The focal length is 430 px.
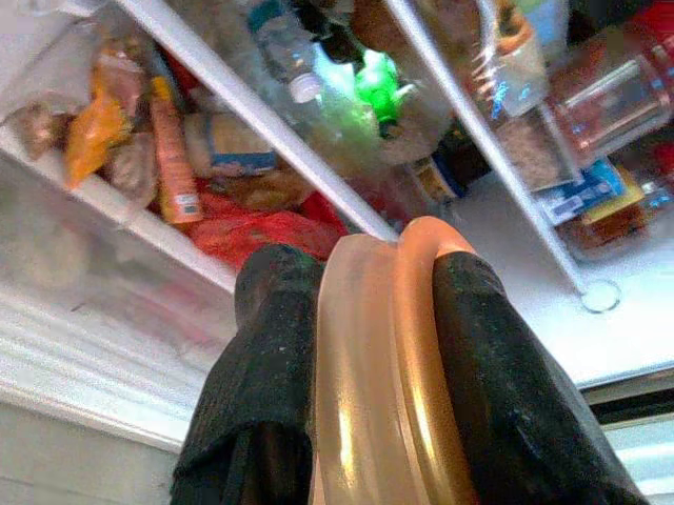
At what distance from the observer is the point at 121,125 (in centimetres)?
43.3

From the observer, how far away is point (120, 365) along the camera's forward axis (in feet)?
2.301

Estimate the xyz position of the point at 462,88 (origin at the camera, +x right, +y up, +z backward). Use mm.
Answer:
(98, 132, -346)

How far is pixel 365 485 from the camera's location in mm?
64

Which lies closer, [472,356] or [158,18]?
[472,356]

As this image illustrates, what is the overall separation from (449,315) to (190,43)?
13.74 inches

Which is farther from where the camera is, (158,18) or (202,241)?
(202,241)

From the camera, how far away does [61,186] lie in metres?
0.451

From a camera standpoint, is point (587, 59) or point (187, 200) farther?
point (187, 200)

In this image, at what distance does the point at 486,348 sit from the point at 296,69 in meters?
0.409

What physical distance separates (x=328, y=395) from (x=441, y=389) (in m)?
0.019

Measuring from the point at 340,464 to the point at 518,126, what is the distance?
0.383m

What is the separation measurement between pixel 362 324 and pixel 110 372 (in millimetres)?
741

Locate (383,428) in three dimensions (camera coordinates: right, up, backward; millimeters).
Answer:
(6, -28, -66)

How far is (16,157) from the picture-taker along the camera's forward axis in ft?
1.388

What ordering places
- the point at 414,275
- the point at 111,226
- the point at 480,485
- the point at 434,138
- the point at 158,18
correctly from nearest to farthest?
the point at 480,485
the point at 414,275
the point at 158,18
the point at 111,226
the point at 434,138

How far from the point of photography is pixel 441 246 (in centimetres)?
9.9

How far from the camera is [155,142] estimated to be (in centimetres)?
47.4

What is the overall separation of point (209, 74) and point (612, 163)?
1.423 ft

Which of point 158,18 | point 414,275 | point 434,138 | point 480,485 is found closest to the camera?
point 480,485

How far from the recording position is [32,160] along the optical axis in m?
0.431

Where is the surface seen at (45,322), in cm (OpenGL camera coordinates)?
(-45.5, -10.9, -64.7)

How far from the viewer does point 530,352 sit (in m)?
0.064
